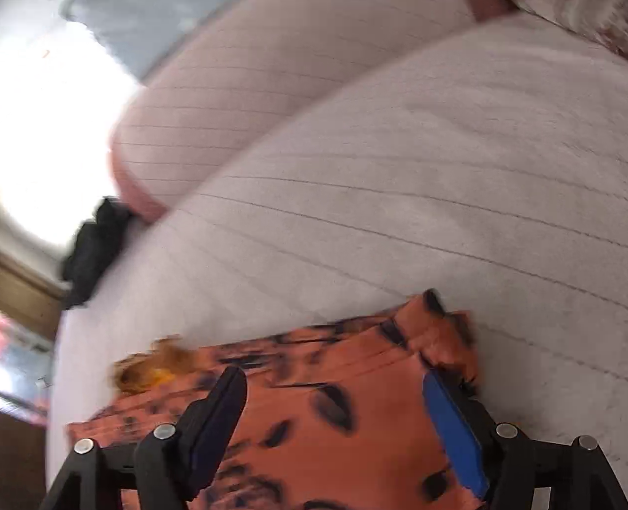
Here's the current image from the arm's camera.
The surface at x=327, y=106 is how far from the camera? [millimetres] 366 millimetres from the camera.
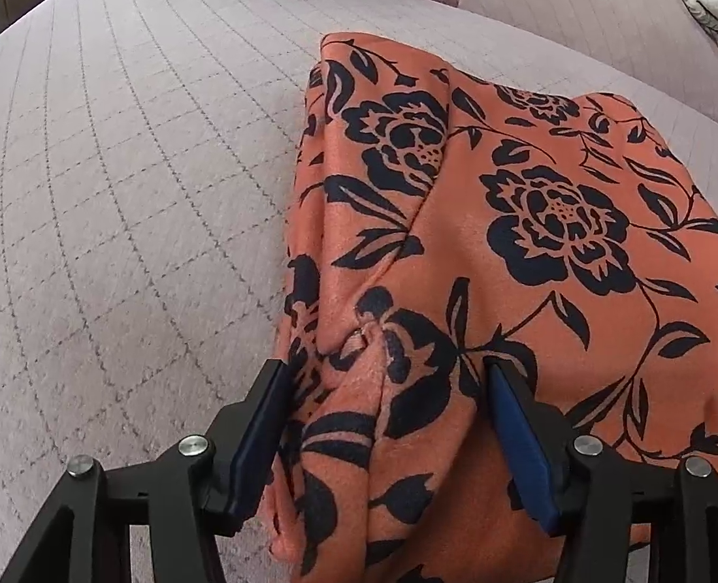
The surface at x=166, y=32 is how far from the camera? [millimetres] 274 millimetres from the camera.
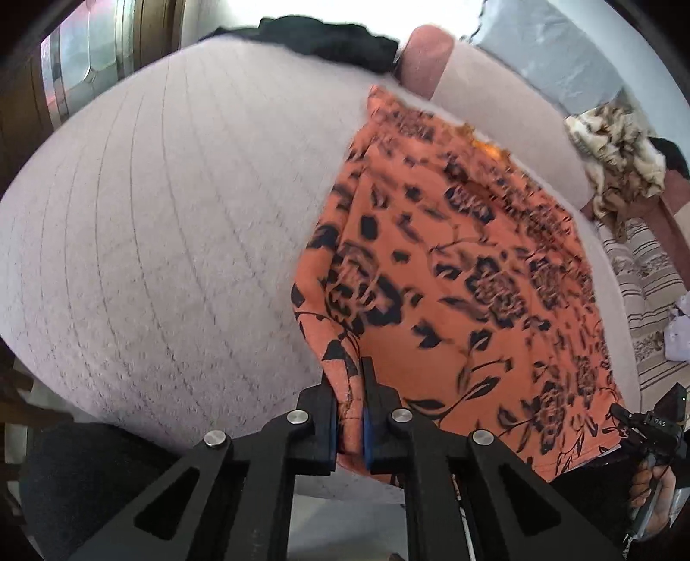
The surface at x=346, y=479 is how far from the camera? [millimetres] 125 millimetres from the camera.
